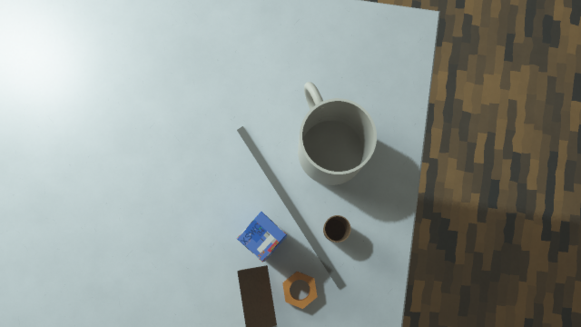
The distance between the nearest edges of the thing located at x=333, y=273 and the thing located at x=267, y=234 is 1.9 cm.
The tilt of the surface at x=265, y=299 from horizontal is 62°.
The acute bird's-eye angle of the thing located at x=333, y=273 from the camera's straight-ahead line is 35°.
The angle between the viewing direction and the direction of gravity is 8°.
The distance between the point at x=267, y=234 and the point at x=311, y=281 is 10.6 cm.
